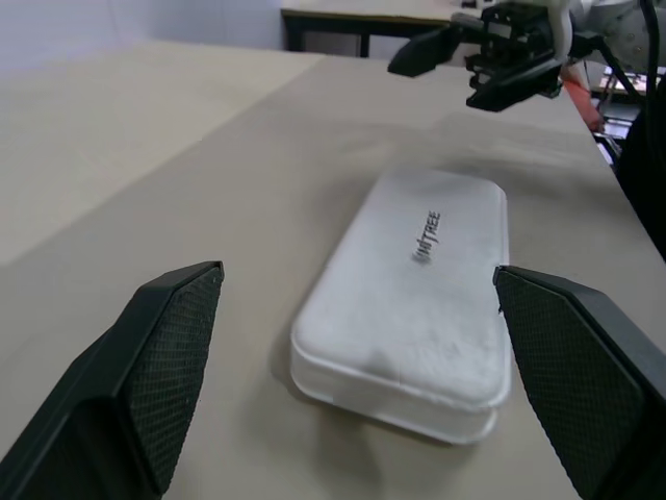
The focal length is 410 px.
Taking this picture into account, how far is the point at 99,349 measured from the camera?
0.205ft

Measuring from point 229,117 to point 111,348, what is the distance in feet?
1.504

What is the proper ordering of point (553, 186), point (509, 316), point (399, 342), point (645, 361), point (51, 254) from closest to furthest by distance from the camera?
point (645, 361)
point (509, 316)
point (399, 342)
point (51, 254)
point (553, 186)

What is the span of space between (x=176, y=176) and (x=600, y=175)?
38.3 centimetres

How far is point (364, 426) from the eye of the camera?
16.4 centimetres

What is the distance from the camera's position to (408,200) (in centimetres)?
25.6

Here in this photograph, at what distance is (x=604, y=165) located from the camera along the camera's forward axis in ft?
1.314

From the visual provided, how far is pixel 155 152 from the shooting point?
1.274ft

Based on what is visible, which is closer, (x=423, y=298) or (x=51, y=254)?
(x=423, y=298)

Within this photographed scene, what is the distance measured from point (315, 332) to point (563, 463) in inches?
4.10

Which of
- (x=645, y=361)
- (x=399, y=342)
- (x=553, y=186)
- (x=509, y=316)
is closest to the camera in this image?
(x=645, y=361)

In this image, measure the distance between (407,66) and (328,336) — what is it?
0.754 ft

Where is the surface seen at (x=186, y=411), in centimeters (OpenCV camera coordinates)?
(-2.8, 3.0, 7.8)

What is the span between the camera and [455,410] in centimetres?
14.8

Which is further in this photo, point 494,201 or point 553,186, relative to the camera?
point 553,186

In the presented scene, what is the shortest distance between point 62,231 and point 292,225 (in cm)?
15.5

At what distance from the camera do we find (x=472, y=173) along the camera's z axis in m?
0.369

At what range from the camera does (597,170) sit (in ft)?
1.280

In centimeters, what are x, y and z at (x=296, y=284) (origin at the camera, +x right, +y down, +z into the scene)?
(-2.1, 1.8, 23.2)

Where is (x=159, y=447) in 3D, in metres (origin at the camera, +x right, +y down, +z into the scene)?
(-0.028, 0.032, 0.066)

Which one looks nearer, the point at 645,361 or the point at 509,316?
the point at 645,361

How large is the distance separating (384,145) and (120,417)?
0.395 metres

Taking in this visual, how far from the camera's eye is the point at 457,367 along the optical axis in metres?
0.154
